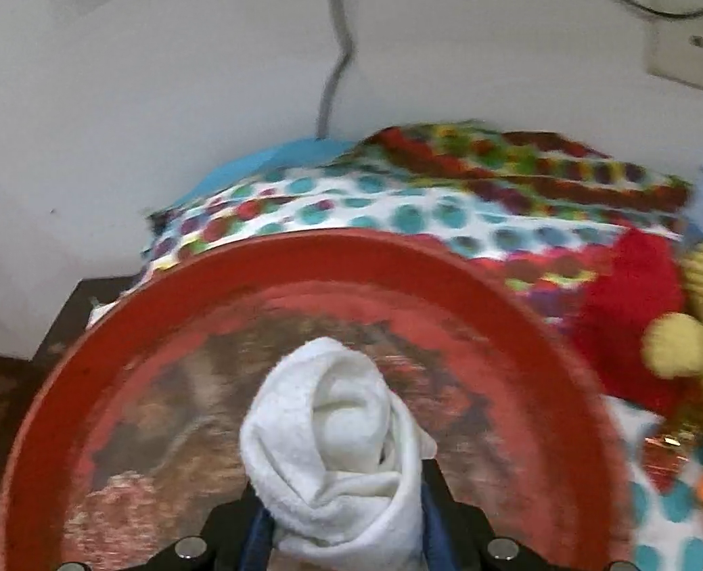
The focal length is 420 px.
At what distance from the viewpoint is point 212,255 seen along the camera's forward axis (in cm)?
26.2

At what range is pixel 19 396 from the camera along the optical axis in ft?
1.488

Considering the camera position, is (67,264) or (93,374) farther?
(67,264)

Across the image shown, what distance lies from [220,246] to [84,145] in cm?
32.4

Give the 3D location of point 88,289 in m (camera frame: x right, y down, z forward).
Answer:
(-0.431, -0.011, 0.587)

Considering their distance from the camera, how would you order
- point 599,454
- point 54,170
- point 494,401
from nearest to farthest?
point 599,454 → point 494,401 → point 54,170

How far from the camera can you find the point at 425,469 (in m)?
0.098

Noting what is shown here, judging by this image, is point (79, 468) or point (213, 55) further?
point (213, 55)

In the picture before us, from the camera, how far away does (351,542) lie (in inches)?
3.05

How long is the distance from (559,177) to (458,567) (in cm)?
35.3

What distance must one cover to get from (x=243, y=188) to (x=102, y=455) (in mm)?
236

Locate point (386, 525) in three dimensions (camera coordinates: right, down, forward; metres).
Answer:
(0.008, 0.051, 0.078)

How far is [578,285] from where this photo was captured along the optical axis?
246 mm

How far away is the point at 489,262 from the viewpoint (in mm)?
271

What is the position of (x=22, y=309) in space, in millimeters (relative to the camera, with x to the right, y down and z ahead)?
(-790, 19, 773)

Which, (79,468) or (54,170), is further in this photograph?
(54,170)

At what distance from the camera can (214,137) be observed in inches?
15.54

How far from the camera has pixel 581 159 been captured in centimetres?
32.4

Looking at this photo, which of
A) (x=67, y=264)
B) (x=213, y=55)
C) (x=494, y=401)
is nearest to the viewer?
(x=494, y=401)

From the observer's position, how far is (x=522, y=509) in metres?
0.157

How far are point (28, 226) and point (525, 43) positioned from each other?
2.420 feet

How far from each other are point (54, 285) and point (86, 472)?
2.087ft

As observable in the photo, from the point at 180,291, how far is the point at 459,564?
24.7 centimetres
